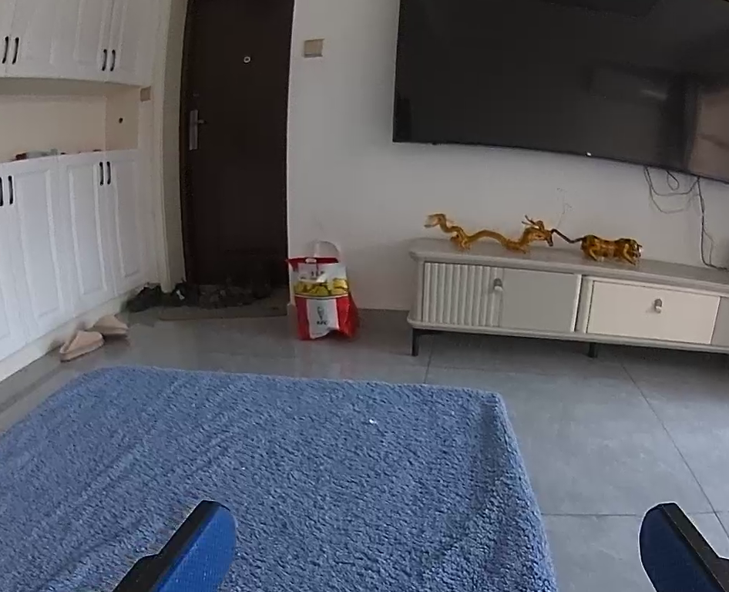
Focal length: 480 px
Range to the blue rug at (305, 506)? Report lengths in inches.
13.7 in
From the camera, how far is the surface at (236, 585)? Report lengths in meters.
0.269 m
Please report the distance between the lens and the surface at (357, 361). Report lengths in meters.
1.780 m
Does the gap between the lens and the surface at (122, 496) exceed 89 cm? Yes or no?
no
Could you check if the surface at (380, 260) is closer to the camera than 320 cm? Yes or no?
yes
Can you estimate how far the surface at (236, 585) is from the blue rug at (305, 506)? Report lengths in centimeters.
9.3 cm
